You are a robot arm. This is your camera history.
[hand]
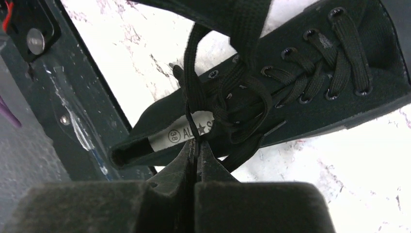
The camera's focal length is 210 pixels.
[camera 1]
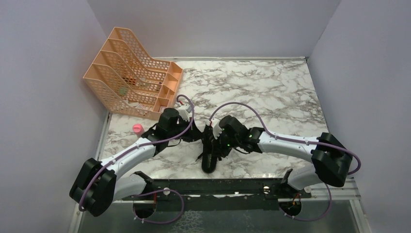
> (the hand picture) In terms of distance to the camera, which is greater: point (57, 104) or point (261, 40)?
Point (57, 104).
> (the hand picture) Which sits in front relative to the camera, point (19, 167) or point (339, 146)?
Point (339, 146).
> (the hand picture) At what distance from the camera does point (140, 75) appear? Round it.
9 inches.
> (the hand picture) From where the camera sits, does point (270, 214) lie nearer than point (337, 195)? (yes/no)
Yes.
